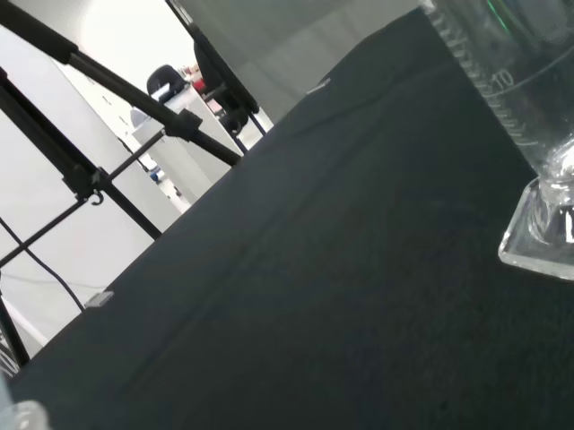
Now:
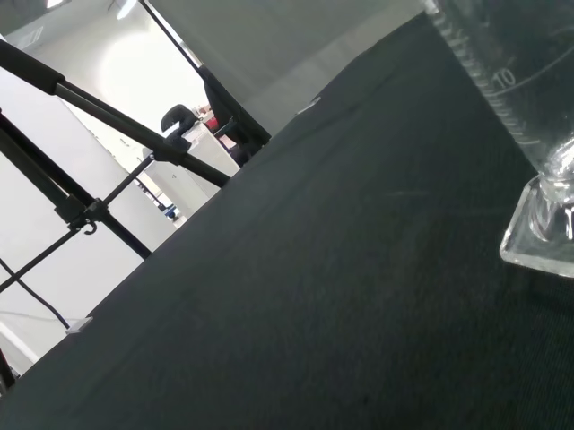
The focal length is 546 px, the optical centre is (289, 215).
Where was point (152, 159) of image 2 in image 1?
[164, 133]
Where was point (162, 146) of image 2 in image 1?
[175, 122]
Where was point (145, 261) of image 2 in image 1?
[159, 239]
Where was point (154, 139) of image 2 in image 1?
[166, 115]
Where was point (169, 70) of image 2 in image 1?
[155, 28]
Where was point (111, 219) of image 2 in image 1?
[113, 188]
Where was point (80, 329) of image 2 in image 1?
[101, 303]
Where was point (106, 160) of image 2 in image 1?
[94, 122]
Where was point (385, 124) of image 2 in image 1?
[412, 122]
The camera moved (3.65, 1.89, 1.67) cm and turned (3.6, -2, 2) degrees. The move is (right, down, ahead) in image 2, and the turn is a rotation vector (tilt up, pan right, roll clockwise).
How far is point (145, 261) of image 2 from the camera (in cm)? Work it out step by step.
Match in image 1: (159, 239)
Lens distortion: small
Without the rotation = (159, 239) rotated by (-3.6, 2, -2) degrees = (180, 277)
Disparity in x = 180 - 145 = 35 px
Pixels from centre = 180 - 289 = -109 px
Depth = (focal length · move right - pixels from centre · move ahead) / disparity = (546 · 3.65 - (-109) · 1.67) / 35 = (1992.9 - (-182.03)) / 35 = 2174.93 / 35 = 62.1 cm
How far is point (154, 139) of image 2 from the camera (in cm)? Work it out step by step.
Match in image 1: (166, 115)
Lens distortion: small
Without the rotation = (166, 115) rotated by (-3.6, 2, -2) degrees = (184, 155)
Disparity in x = 184 - 154 = 30 px
Pixels from centre = 184 - 289 = -105 px
Depth = (focal length · move right - pixels from centre · move ahead) / disparity = (546 · 3.65 - (-105) · 1.67) / 30 = (1992.9 - (-175.35)) / 30 = 2168.25 / 30 = 72.3 cm
